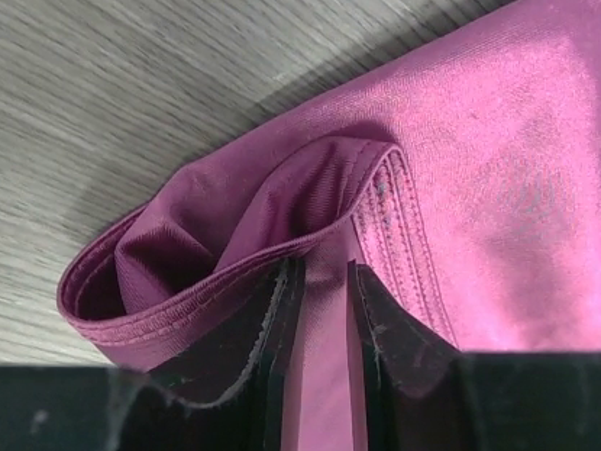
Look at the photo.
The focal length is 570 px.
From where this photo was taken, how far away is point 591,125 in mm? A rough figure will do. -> 159 mm
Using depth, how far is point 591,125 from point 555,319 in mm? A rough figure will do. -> 83 mm
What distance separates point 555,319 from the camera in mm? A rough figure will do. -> 211 mm
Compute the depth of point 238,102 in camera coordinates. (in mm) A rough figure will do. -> 134 mm
